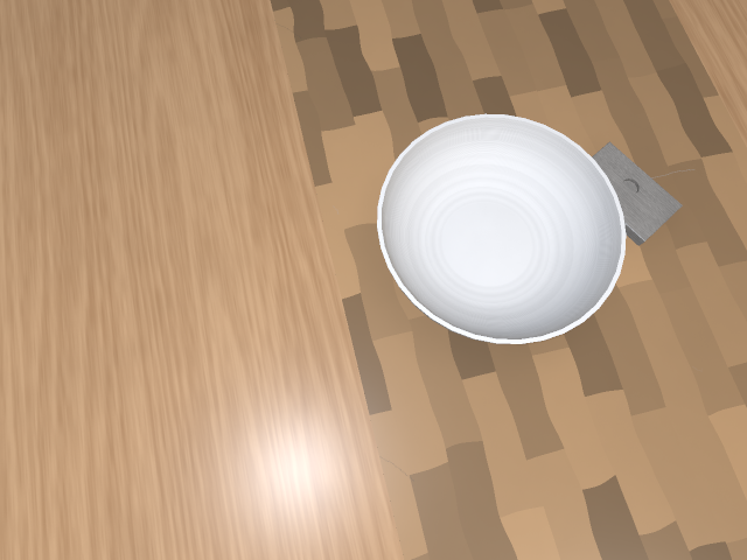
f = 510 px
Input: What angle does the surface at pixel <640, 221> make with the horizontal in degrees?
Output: 0°
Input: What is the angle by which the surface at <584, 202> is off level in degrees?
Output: 51°
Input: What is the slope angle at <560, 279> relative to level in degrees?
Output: 34°
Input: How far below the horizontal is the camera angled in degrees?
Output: 73°
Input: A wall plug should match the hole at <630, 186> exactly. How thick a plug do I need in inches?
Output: 0.6 inches
